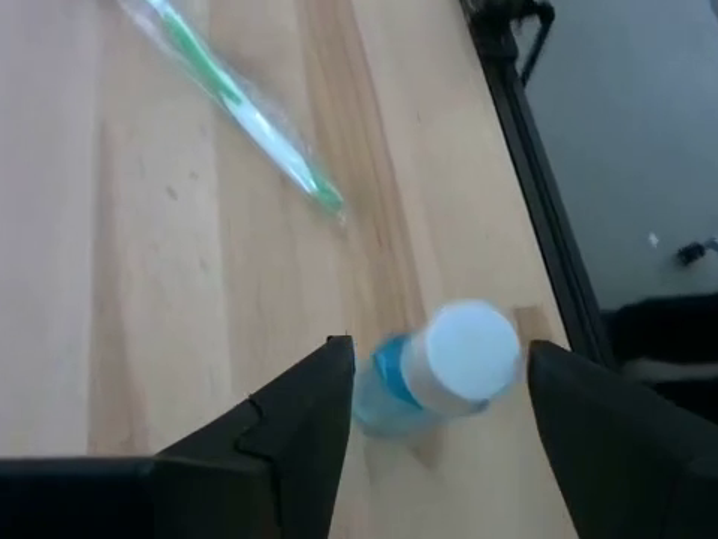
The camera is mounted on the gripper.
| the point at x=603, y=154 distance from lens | 140 cm |
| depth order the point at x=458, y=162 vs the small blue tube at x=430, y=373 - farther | the point at x=458, y=162 |
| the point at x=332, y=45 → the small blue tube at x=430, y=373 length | 20 cm |
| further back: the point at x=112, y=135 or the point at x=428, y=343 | the point at x=112, y=135 |
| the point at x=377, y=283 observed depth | 21 cm |
